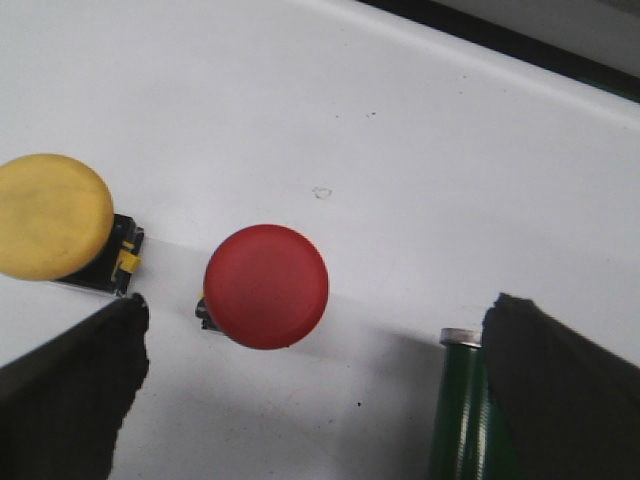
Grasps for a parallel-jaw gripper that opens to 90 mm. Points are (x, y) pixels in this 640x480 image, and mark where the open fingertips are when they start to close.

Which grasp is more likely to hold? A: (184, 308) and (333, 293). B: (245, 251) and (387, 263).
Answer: A

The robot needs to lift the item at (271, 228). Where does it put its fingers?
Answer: [[188, 248], [331, 342]]

